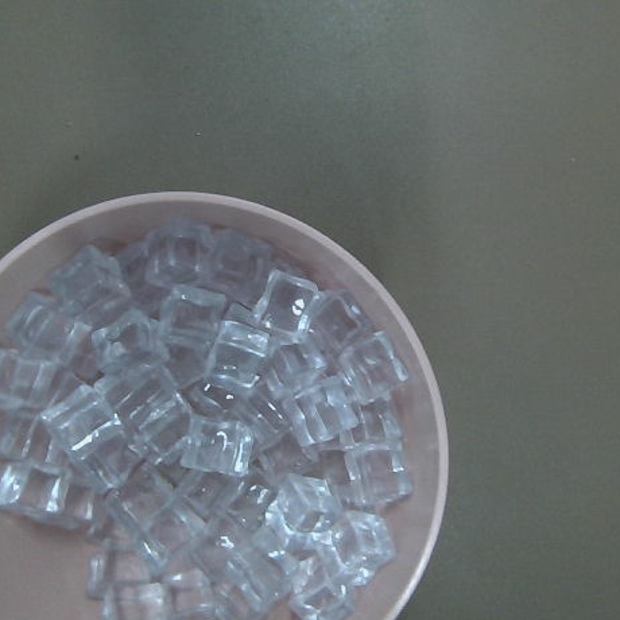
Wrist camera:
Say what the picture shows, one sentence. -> A round pale pink container holds a pile of clear, ice-like cubes on a plain grey-green surface.
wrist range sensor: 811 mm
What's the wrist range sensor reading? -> 811 mm
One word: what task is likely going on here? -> Scooping
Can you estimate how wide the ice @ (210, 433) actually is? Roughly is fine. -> approx. 31 millimeters
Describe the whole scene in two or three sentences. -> A pale pink round container sits on a plain grey-green surface and is cut off by the left and bottom edges of the view. It's filled with many clear cubes that look like ice, with a bare patch of its bottom showing at lower left. The rest of the surface is empty apart from a few tiny specks.
